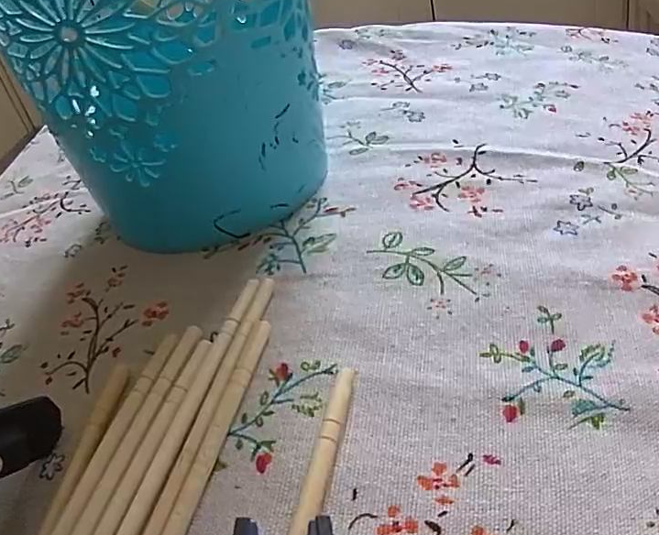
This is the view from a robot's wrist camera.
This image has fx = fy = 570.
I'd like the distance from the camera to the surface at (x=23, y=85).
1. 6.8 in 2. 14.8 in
1.
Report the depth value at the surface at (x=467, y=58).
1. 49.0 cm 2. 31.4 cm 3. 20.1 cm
2.
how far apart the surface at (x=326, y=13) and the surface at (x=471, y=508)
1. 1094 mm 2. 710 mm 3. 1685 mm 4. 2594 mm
1.
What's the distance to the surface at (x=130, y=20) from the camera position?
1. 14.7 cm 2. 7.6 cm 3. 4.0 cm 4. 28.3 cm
1.
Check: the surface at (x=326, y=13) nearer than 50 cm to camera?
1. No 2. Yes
1.
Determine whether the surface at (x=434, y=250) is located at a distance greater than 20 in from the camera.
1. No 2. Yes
1.
